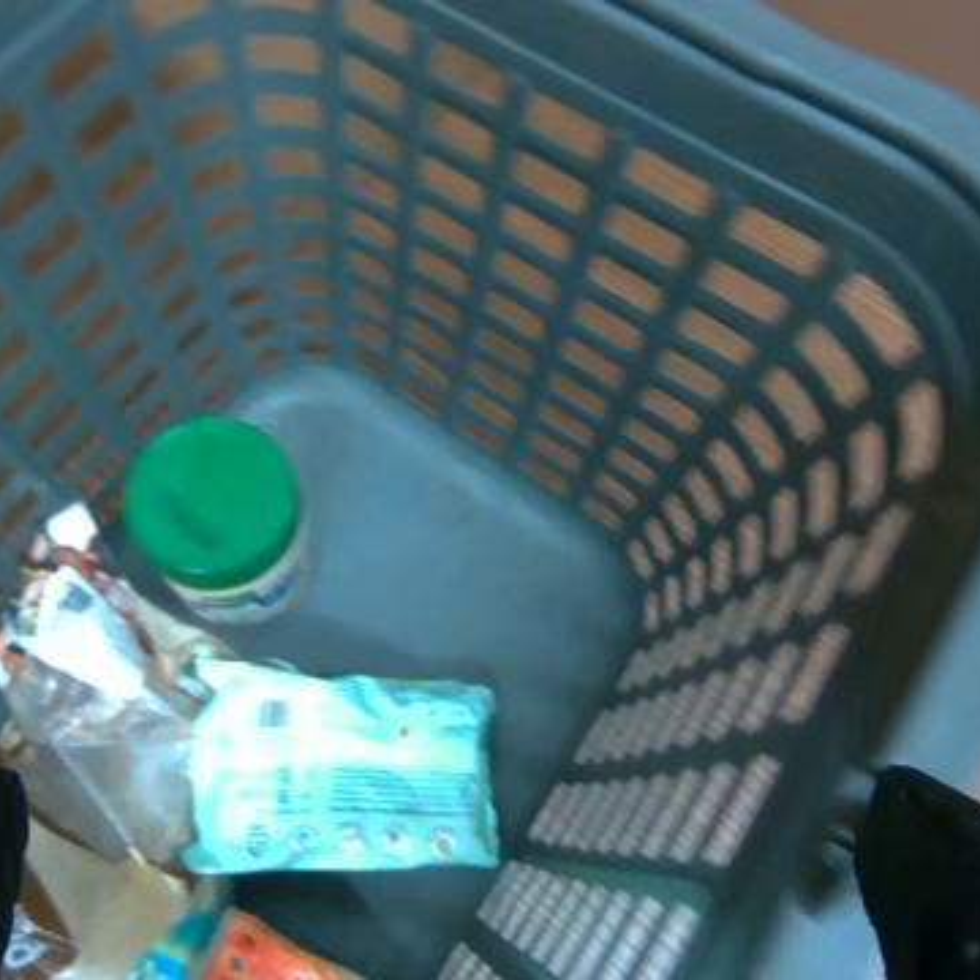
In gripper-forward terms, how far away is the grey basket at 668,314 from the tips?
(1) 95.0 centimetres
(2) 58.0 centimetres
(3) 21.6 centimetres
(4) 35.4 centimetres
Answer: 3
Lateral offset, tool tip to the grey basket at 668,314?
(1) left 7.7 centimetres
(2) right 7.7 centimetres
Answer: 2
